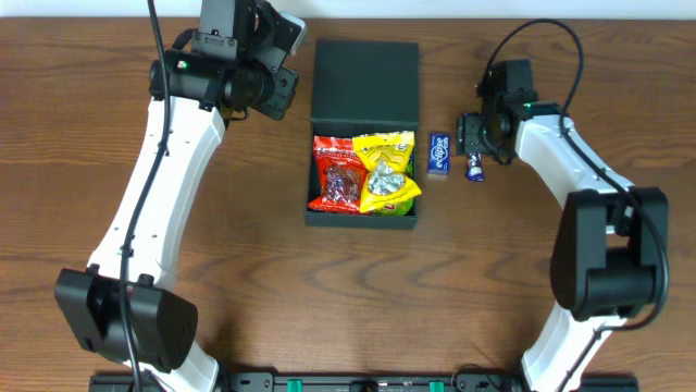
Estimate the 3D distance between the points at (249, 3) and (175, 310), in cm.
33.5
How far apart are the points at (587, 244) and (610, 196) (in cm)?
5.8
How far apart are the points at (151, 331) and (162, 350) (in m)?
0.029
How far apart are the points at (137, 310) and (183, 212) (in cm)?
10.3
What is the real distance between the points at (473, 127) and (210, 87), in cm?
50.1
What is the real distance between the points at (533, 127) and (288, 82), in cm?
31.8
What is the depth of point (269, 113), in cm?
66.6
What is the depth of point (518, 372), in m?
0.707
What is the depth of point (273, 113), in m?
0.664
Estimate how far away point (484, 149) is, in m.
0.844
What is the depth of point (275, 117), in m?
0.664
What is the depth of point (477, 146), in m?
0.844
